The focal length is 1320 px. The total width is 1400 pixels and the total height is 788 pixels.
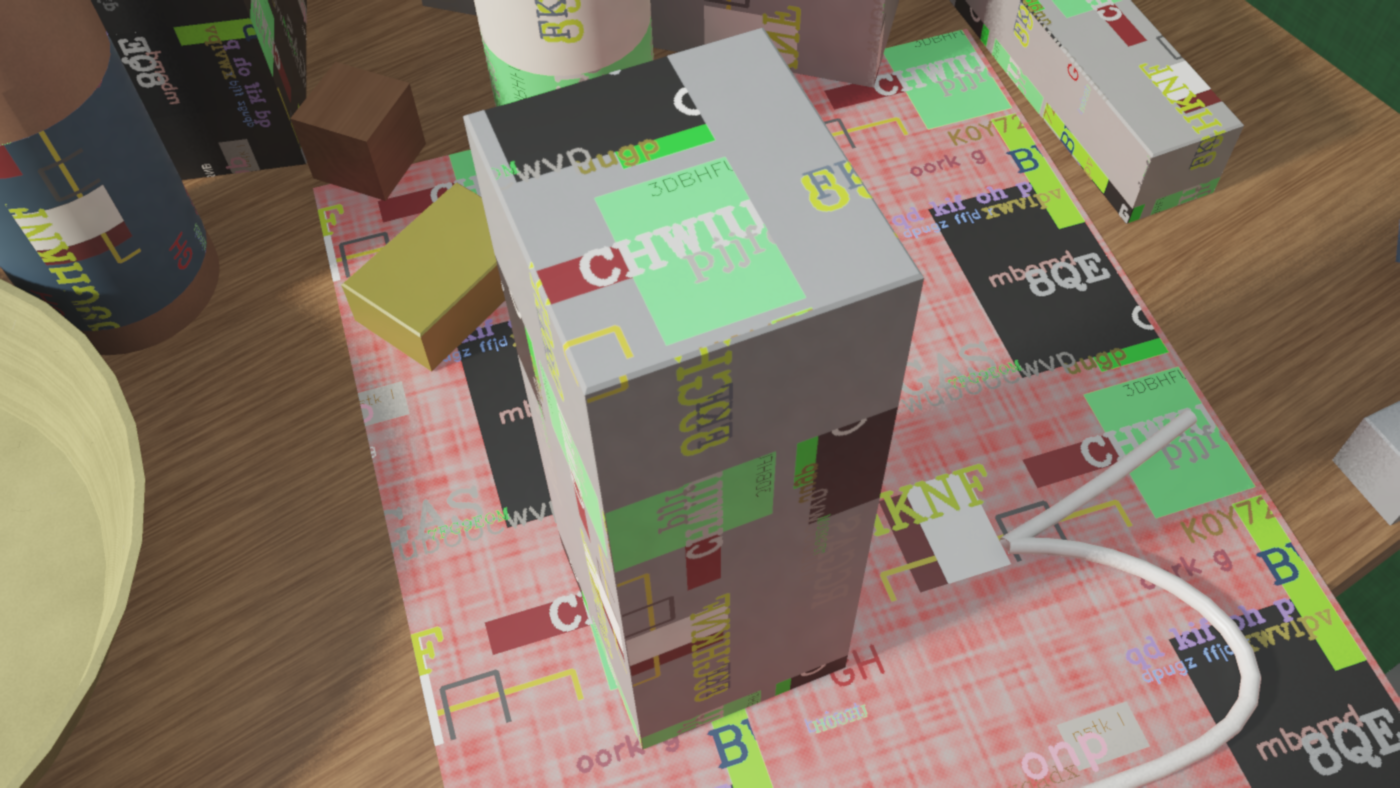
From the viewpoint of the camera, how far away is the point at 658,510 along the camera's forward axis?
274 millimetres

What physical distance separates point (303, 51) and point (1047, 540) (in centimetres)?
36.0

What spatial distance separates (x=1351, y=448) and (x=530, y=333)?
289 millimetres

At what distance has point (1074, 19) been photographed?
1.662ft

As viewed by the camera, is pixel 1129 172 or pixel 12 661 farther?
pixel 1129 172

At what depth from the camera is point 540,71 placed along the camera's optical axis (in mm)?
448

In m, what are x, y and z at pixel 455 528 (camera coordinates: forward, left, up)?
(0.432, 0.080, -0.044)

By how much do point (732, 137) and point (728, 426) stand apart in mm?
57

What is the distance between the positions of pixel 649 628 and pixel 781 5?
0.291 meters

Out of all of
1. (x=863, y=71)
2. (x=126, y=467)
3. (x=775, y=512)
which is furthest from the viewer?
(x=863, y=71)

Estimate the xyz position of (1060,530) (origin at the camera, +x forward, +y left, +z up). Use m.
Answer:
(0.428, -0.117, -0.044)

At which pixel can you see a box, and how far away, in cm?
[702,365], 23.7 cm

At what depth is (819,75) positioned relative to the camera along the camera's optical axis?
54.2 centimetres

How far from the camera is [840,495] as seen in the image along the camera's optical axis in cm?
30.3

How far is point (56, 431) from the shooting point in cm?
44.4

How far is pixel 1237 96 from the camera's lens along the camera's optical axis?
0.535m

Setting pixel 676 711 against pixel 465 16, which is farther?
pixel 465 16

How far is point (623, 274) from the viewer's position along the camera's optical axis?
243mm
